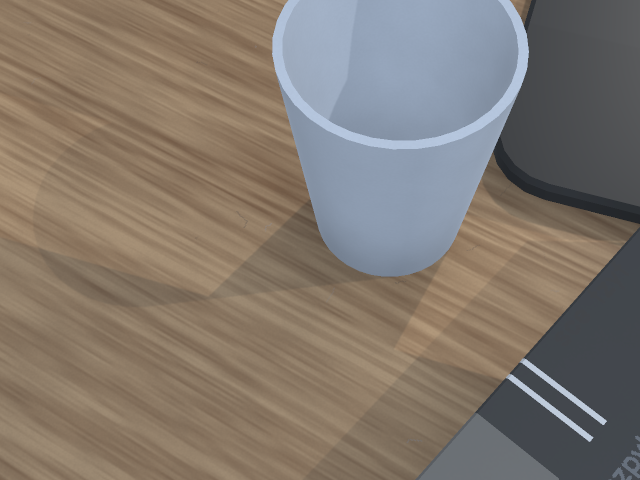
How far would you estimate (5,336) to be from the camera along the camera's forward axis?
1.260ft

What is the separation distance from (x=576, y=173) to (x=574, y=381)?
0.120 meters

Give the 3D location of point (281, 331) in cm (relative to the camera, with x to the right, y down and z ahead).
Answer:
(-1.4, 3.2, 38.3)

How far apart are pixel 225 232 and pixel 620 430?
168mm

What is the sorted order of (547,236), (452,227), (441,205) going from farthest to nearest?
1. (547,236)
2. (452,227)
3. (441,205)

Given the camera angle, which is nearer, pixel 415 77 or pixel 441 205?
pixel 441 205

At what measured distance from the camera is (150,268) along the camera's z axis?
0.397 m

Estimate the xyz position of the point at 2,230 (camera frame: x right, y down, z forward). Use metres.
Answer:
(-0.118, -0.004, 0.406)

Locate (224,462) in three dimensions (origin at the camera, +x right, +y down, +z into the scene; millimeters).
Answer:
(-32, 73, 360)

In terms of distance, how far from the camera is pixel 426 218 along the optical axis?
35.1 cm

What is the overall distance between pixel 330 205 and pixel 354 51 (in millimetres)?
55

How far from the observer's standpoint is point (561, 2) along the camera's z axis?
0.445 metres

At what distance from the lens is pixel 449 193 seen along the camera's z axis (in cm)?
34.0

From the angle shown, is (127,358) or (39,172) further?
(39,172)

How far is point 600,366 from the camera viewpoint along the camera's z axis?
306mm

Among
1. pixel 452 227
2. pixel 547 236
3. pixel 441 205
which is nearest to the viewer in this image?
pixel 441 205

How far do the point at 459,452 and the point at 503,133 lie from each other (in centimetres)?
15.7

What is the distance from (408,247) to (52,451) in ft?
0.450

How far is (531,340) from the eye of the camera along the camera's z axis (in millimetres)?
380

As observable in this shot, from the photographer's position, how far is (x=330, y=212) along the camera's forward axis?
0.363m

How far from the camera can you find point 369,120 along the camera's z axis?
0.399 metres

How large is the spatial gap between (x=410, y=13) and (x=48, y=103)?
0.160m

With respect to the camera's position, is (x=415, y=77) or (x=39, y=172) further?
(x=39, y=172)
